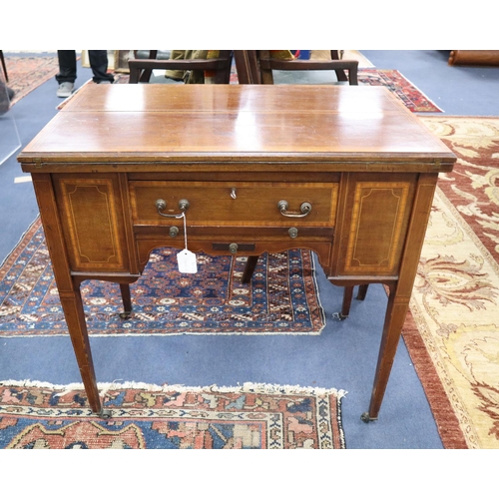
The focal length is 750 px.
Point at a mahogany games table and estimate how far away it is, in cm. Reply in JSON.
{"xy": [237, 189], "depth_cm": 166.0}
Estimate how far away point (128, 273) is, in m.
1.774
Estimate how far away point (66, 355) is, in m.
2.215
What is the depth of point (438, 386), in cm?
212.1
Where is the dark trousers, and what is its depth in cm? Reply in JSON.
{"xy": [94, 64], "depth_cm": 463.5}
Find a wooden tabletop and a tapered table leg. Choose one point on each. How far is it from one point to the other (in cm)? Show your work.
Wooden tabletop: at (235, 126), depth ≈ 176.6 cm
Tapered table leg: at (387, 349), depth ≈ 187.8 cm
Difference across the image ≈ 66.0 cm
Depth difference = 187.8 − 176.6 = 11.2 cm
Distance = √(difference across the image² + depth difference²) = √(66.0² + 11.2²) = 66.9 cm
